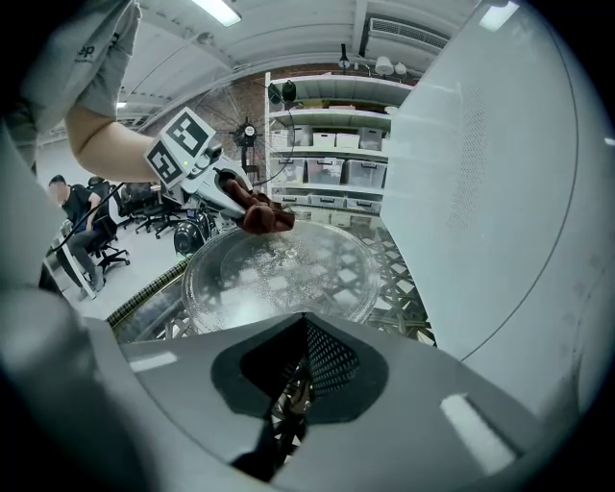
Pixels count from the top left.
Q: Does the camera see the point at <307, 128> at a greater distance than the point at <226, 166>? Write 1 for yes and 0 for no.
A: 1
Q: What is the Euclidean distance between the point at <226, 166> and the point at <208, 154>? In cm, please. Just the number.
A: 4.6
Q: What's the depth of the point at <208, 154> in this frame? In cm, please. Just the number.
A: 19.0
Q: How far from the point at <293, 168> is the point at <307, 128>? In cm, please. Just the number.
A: 50.2
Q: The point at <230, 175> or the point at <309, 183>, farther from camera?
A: point at <309, 183>
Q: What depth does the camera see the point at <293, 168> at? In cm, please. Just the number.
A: 156.7
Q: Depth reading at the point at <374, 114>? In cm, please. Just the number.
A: 115.1
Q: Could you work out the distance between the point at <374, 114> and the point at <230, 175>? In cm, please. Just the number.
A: 175.4
